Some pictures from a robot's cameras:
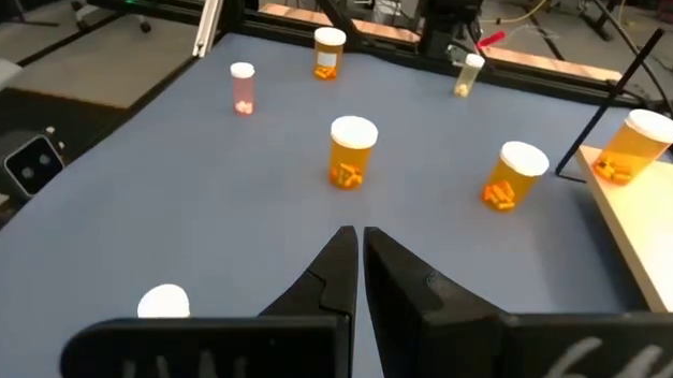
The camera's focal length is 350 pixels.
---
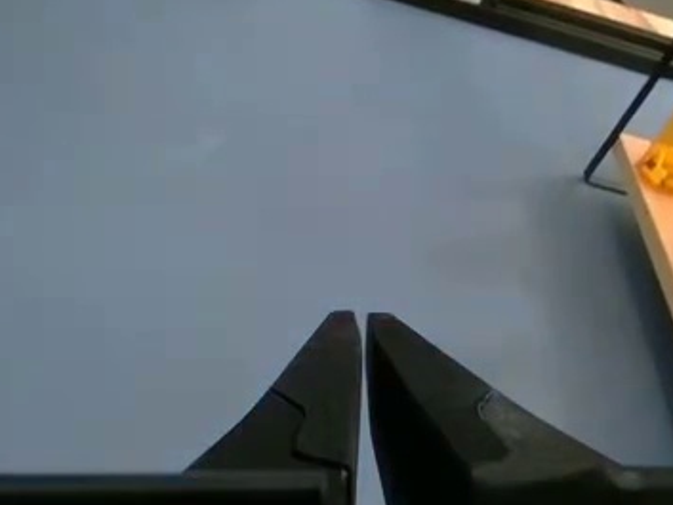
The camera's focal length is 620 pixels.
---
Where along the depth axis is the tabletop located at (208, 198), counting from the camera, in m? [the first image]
0.336

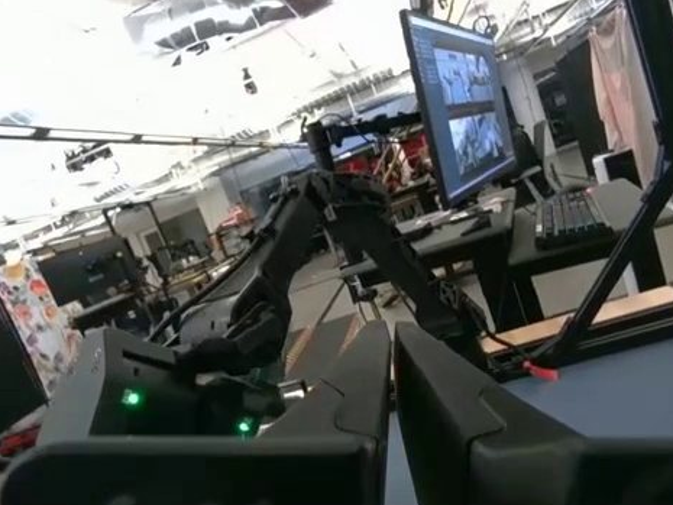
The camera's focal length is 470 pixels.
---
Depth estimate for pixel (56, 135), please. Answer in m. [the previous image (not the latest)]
0.364

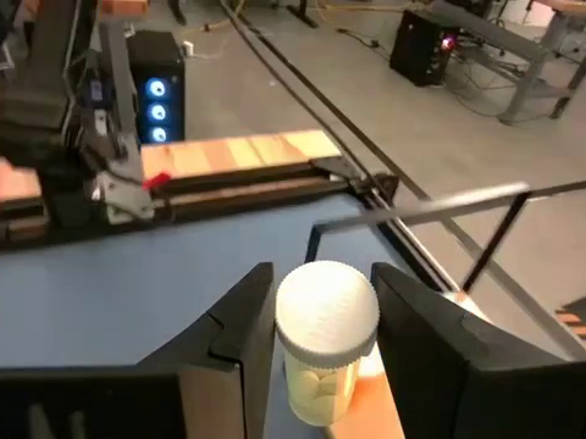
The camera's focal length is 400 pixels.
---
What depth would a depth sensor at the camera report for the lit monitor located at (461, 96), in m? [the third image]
1.153

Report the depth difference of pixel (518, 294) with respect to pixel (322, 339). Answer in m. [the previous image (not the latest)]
-2.514

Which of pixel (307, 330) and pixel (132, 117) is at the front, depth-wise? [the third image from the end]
pixel (307, 330)

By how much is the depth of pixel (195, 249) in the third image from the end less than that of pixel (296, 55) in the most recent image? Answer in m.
3.184

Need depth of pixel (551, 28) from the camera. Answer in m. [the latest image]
2.595

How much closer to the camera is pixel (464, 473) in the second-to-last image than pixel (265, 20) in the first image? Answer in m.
0.573

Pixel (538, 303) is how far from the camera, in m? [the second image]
0.373

